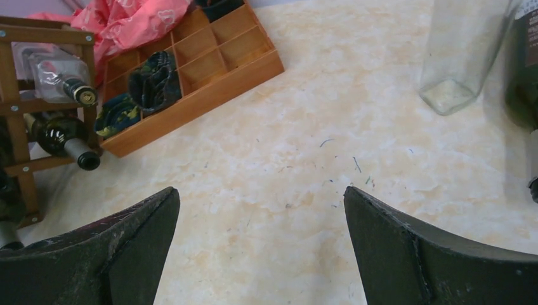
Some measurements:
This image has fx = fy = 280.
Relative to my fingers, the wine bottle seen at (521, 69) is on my right.
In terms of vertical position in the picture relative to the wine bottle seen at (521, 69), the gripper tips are further down.
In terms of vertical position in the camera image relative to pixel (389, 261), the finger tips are further up.
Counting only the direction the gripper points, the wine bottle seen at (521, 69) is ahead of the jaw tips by 168 millimetres.
